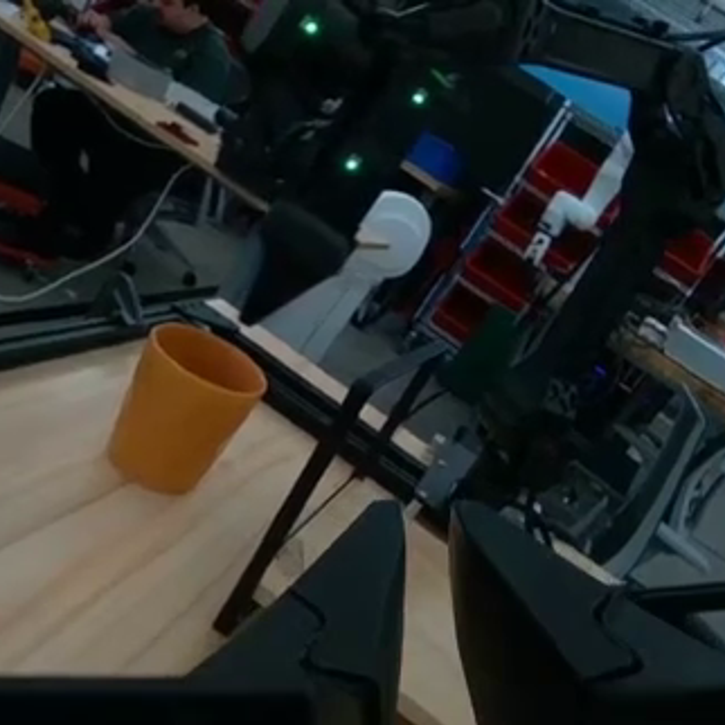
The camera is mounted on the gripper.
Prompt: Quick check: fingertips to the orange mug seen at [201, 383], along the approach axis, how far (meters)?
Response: Estimated 0.359 m.

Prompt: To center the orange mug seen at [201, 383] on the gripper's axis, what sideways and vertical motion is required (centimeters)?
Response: Move the gripper 11.7 cm to the left and 9.0 cm down.

